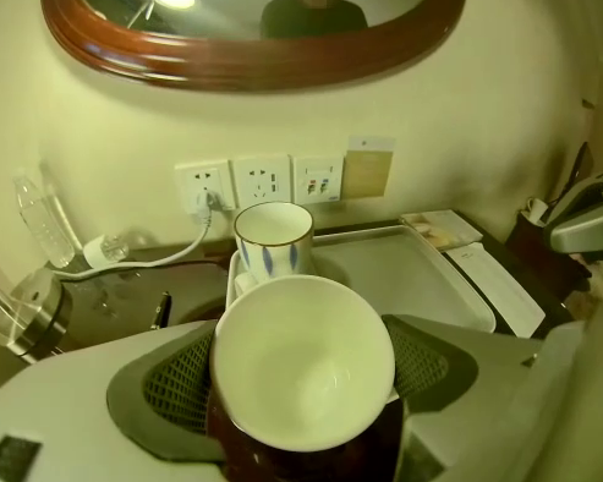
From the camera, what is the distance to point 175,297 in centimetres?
22.8

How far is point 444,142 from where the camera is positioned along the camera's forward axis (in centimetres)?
31.6

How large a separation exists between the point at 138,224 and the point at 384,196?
50.1cm

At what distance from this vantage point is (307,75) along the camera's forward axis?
19.3cm

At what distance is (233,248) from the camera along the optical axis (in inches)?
12.55

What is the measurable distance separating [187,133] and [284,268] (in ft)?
0.806

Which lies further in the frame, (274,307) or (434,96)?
(434,96)

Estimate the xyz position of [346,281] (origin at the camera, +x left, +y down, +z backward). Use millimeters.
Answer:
(-61, 56, -245)

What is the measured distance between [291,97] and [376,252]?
27.6 centimetres

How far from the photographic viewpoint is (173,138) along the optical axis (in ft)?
0.725

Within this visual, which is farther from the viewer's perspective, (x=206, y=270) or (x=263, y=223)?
(x=206, y=270)

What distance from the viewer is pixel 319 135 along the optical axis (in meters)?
0.269

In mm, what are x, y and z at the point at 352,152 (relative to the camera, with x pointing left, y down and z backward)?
(-91, -156, -297)

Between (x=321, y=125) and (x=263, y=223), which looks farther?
(x=321, y=125)

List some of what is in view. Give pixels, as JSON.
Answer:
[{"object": "cup", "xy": [301, 359]}]

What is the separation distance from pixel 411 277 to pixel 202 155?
369mm

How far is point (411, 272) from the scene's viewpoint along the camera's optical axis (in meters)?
0.258

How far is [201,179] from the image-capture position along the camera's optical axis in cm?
26.3
